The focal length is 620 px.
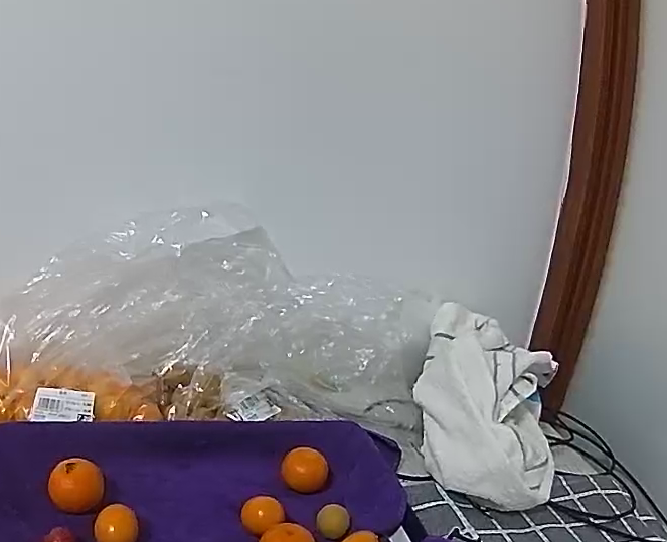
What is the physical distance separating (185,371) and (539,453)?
1.185 feet

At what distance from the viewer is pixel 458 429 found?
55.8 centimetres

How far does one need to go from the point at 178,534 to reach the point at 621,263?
65.1 centimetres

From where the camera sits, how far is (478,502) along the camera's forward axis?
0.538 meters

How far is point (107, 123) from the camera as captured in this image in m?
0.557

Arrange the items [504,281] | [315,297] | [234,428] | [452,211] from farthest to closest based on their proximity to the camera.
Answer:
[504,281] > [452,211] > [315,297] > [234,428]

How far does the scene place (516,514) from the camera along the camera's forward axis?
1.774 ft

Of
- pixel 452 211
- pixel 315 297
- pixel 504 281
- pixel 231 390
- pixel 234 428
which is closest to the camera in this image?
pixel 234 428

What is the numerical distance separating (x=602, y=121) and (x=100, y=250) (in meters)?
0.642

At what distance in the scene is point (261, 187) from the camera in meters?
0.642

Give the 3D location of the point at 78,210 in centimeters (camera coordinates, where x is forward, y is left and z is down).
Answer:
(56.8, 24.2, -6.6)

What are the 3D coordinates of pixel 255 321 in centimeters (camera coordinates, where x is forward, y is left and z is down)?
(61.6, 7.9, 5.1)

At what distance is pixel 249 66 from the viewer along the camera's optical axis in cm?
60.1

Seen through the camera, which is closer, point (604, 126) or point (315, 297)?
point (315, 297)

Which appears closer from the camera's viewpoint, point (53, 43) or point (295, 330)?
point (53, 43)

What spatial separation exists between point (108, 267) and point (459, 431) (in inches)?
14.40

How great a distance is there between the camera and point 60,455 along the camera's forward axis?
0.444 metres

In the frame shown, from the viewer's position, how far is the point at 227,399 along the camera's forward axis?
55.3cm

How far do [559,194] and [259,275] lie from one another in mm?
446

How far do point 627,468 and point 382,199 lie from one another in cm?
45.6

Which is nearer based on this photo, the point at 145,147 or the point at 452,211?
the point at 145,147

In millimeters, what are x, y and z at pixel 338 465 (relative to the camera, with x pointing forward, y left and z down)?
(530, -8, 169)

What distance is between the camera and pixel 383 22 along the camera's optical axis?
64.5cm
